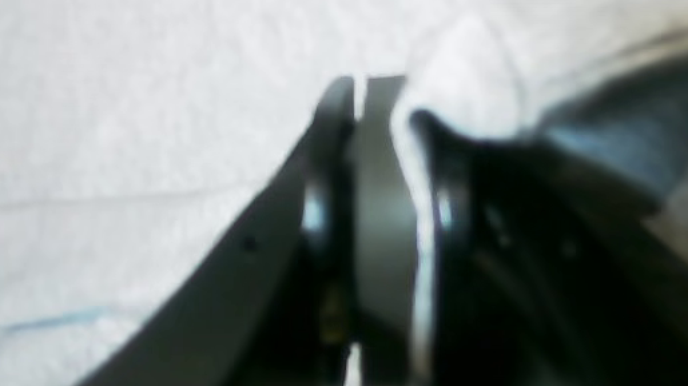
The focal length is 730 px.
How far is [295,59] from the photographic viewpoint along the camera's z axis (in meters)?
0.201

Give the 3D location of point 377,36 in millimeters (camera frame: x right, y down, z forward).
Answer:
(9, -39, 184)

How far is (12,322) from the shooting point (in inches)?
10.81

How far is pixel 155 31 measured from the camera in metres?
0.239

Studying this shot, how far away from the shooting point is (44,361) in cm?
26.2

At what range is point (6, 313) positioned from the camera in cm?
27.7

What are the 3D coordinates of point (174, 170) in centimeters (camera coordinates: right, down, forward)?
(-5.2, -0.7, 23.4)

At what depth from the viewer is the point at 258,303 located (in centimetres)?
7.6

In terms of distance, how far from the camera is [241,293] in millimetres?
77

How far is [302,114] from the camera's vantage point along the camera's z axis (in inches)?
7.87

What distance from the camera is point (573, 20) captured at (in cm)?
14.5

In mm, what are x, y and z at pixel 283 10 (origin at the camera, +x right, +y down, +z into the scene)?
(-16, -51, 204)

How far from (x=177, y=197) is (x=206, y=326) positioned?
6.45 inches

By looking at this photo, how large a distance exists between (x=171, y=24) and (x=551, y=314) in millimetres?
188

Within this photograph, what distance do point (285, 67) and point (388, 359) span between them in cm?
12.4
